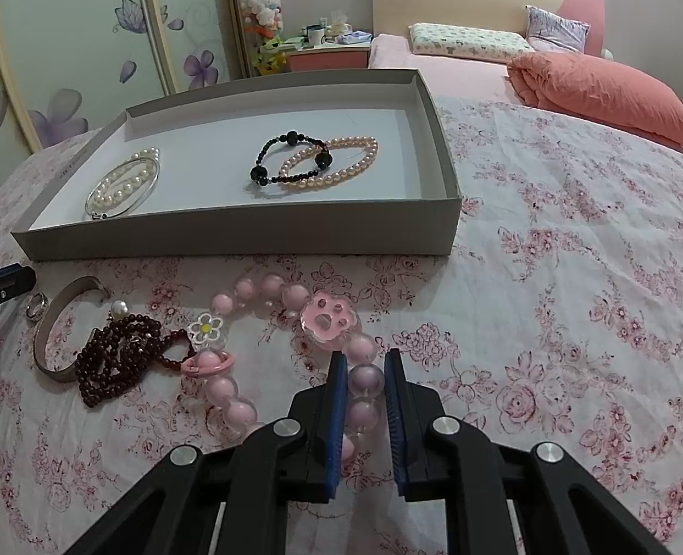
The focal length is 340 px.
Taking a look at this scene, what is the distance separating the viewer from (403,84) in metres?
0.27

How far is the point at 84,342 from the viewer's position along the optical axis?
145 mm

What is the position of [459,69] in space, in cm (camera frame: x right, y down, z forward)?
(49.5, -90.6, 120.5)

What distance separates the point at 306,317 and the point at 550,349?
0.10m

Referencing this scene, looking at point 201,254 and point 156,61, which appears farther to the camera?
point 156,61

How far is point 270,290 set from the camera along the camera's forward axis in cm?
15.3

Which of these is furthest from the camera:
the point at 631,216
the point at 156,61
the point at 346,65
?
the point at 346,65

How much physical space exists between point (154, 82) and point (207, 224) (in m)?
1.55

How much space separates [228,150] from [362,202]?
0.17m

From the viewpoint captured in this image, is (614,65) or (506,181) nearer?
(506,181)

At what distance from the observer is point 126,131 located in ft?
1.00

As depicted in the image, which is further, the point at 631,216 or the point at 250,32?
the point at 250,32

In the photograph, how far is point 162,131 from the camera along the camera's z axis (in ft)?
0.99

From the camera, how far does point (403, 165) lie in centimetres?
21.3

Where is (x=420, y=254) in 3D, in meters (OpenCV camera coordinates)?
(0.038, -0.011, 0.160)

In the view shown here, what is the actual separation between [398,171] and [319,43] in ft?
6.07

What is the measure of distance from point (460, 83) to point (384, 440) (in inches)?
53.14

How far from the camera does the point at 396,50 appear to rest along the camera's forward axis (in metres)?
1.41

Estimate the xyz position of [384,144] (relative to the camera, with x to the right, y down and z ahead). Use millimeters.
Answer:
(31, -97, 233)

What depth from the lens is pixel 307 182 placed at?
0.658 ft

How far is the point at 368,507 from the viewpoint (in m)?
0.10

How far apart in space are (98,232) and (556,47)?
85.38 inches

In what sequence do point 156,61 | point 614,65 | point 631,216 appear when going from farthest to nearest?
point 156,61, point 614,65, point 631,216
